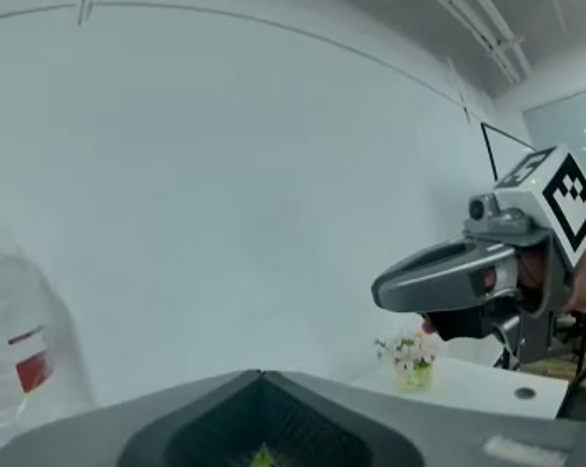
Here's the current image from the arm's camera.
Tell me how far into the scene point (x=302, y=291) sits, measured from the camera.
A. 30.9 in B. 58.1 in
A. 30.9 in
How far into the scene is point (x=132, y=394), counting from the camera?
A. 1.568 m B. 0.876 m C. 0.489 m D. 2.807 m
C. 0.489 m
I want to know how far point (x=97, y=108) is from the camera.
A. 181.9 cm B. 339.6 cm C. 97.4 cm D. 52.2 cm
D. 52.2 cm
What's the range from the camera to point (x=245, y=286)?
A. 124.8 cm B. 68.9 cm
B. 68.9 cm
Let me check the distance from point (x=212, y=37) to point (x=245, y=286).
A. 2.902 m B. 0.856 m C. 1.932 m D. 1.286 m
B. 0.856 m
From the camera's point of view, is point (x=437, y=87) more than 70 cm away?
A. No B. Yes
B. Yes
